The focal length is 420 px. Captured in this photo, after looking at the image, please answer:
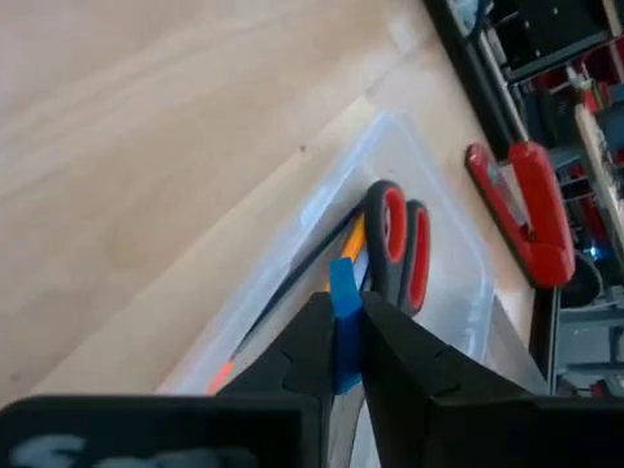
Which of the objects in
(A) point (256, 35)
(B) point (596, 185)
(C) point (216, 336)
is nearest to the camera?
(C) point (216, 336)

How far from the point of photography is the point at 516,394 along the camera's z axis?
5.8cm

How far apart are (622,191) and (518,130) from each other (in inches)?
89.67

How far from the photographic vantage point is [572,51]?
293.1 centimetres

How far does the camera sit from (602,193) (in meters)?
1.990

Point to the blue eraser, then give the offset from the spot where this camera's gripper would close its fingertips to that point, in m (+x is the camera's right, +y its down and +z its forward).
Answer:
(346, 323), offset (0.000, 0.001, -0.016)

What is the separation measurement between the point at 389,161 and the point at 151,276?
0.527 feet

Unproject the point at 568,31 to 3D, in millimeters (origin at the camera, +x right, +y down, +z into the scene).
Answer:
(1769, -1395, 2937)

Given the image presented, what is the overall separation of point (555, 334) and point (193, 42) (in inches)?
16.65

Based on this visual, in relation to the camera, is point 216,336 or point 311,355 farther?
point 216,336

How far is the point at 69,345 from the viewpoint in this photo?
12.2 cm

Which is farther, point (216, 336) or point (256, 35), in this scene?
point (256, 35)

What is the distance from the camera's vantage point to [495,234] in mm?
423

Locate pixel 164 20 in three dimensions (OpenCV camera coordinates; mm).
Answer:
(-63, -91, 177)

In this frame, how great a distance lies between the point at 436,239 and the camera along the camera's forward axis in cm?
27.8

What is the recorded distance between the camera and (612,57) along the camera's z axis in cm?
297.7

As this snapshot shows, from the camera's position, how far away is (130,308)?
0.138 m

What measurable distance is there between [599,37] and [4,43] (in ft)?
11.818
